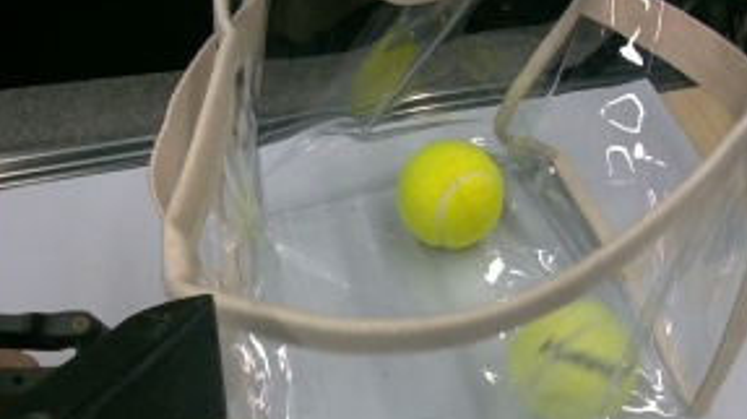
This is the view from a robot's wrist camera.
Q: With the gripper opened to 2 inches, will the yellow tennis ball seen at (x=451, y=178) fit between the fingers?
A: No
Q: How far off is the yellow tennis ball seen at (x=451, y=178) from whoever took this picture in inches?
A: 13
